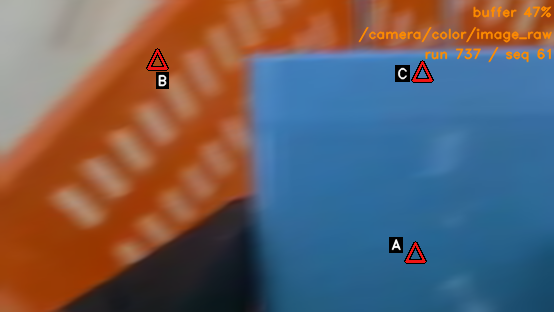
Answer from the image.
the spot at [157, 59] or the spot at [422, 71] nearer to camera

spot at [422, 71]

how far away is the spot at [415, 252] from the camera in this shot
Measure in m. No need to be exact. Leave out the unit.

0.09

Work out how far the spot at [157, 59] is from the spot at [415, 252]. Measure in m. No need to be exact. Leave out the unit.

0.07

